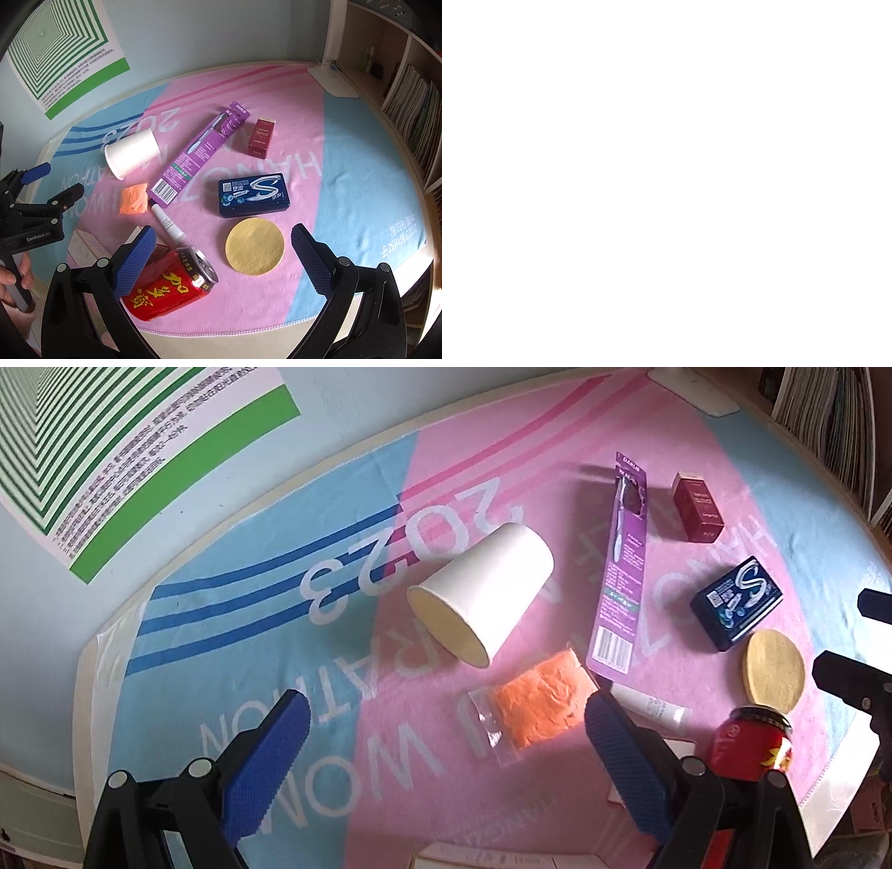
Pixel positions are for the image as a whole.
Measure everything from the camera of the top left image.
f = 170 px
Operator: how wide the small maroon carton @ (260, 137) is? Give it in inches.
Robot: 1.1 in
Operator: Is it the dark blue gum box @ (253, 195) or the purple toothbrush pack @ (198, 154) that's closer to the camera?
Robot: the dark blue gum box
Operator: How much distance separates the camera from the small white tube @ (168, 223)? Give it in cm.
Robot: 22.5 cm
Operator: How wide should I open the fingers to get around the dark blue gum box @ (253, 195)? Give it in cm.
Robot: 5.2 cm
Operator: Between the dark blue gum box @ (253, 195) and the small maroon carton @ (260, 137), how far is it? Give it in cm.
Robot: 9.1 cm
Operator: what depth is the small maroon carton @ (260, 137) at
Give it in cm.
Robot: 24.6 cm
